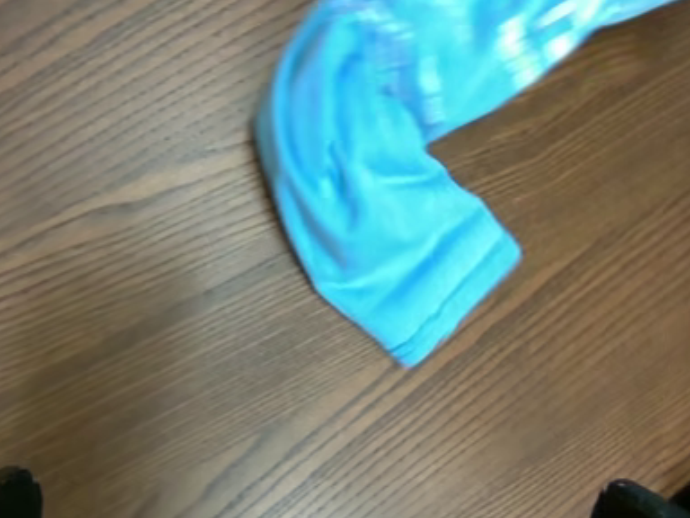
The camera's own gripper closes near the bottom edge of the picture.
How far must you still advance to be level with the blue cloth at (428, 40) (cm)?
It's 31.0cm.

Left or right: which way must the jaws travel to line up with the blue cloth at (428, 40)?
Right, that's it.

